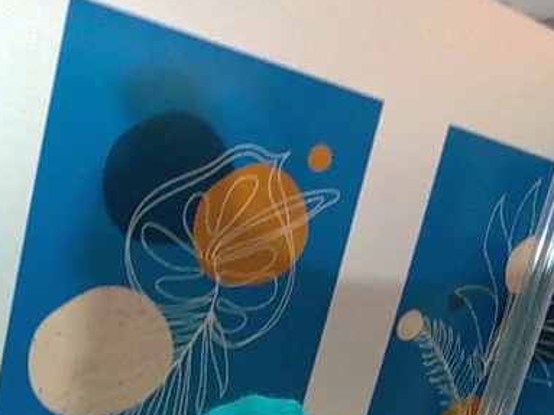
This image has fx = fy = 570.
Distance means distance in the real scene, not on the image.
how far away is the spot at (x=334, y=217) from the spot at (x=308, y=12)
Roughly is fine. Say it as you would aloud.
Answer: Twenty-six centimetres
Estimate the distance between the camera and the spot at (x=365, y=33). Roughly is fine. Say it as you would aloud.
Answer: Seventy-five centimetres
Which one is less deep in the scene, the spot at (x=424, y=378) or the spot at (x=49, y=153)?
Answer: The spot at (x=49, y=153)
